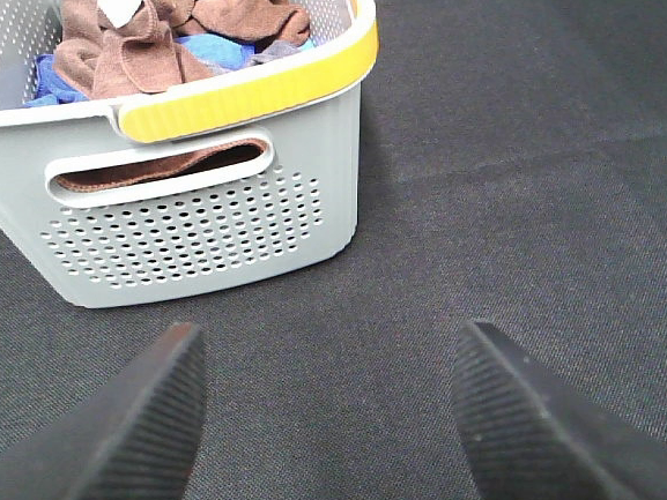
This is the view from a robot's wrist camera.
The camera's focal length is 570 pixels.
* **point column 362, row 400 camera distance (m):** 0.37
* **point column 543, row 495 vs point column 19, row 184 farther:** point column 19, row 184
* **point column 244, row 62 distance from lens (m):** 0.51
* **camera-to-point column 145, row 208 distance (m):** 0.33
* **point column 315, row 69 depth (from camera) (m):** 0.28
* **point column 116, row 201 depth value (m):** 0.32
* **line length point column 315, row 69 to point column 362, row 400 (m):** 0.21
